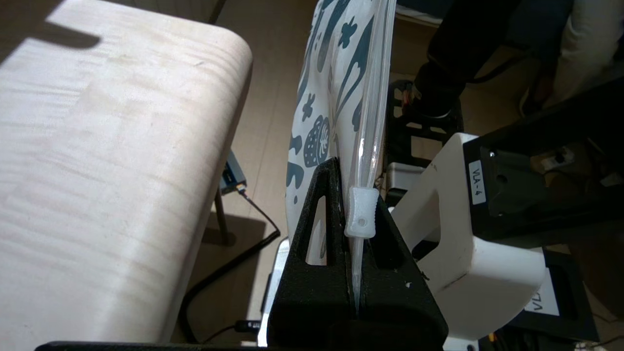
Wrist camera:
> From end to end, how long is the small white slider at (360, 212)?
1.5 centimeters
